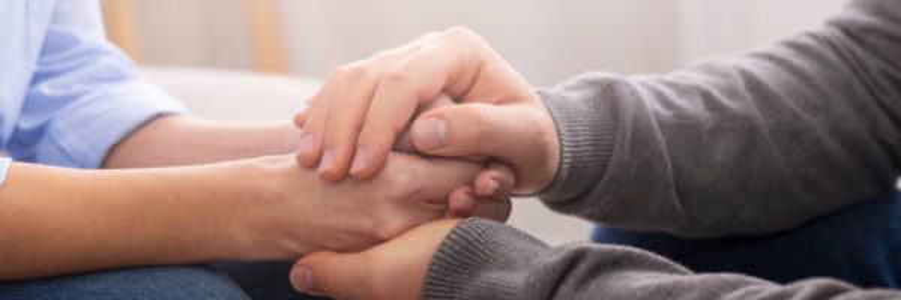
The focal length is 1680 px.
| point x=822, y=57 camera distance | 1174 millimetres. |
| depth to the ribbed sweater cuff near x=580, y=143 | 1087 millimetres. |
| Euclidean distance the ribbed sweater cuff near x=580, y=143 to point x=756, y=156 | 133 millimetres. |
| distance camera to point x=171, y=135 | 1183 millimetres. |
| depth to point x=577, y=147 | 1085 millimetres. |
